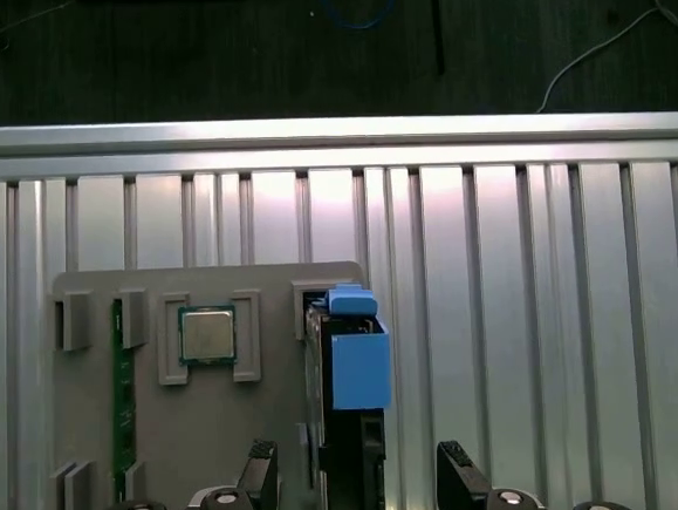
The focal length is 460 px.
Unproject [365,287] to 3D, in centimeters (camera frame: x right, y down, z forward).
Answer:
(1.8, 2.2, 31.7)

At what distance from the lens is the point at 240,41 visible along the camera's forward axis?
3.759ft

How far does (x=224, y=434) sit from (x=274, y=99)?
98.8 cm

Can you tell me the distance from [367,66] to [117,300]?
1.045m

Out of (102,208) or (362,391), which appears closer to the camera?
(362,391)

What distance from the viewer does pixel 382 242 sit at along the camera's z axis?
0.322 m

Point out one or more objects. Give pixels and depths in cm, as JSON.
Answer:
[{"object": "green memory stick", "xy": [124, 395], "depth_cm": 27.8}, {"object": "square processor chip", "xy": [207, 334], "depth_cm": 28.7}, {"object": "grey fixture", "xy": [224, 430], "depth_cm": 29.5}]

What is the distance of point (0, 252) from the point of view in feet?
0.977

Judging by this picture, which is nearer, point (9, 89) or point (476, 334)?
point (476, 334)

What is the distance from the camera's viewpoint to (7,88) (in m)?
1.093

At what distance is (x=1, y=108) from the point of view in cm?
108.9

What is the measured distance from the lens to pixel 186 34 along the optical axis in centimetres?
113.5

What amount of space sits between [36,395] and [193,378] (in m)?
0.104

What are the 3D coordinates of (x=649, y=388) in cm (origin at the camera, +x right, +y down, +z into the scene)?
(22.0, 9.4, 32.8)

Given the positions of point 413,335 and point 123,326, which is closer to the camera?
point 123,326

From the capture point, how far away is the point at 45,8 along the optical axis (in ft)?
3.649

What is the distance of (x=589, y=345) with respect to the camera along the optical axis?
0.329 meters

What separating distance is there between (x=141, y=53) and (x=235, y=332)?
3.543ft
